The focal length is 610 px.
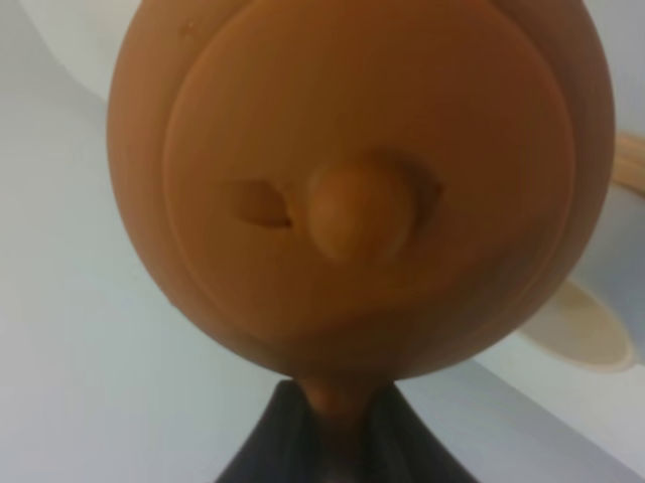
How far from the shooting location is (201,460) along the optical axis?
0.38 m

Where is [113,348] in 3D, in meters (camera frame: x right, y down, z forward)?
(-0.138, 0.066, 0.395)

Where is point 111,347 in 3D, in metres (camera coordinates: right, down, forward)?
(-0.139, 0.066, 0.396)

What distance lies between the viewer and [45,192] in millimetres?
417

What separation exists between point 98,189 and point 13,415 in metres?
0.15

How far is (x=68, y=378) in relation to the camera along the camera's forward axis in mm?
394

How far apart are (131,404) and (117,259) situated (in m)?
0.09

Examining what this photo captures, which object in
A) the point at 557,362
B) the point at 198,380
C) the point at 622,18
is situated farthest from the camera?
the point at 198,380

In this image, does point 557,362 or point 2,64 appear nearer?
point 557,362

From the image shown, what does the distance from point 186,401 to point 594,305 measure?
0.28 m

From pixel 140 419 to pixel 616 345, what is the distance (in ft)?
0.99

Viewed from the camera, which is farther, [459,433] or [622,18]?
[459,433]

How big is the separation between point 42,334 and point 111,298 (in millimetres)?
49

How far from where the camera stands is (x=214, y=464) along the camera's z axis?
0.38m

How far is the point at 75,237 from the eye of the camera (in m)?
0.41

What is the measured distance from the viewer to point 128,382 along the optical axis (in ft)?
1.29

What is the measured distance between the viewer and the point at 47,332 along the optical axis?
39.9cm

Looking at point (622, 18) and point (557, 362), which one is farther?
point (557, 362)

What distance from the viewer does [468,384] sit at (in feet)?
1.13

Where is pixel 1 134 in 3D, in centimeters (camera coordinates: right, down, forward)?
(-22.5, -7.7, 42.5)

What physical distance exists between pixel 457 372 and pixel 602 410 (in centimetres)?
8.2

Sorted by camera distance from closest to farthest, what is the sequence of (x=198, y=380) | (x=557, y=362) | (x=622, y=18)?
1. (x=622, y=18)
2. (x=557, y=362)
3. (x=198, y=380)

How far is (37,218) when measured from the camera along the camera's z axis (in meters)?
0.41
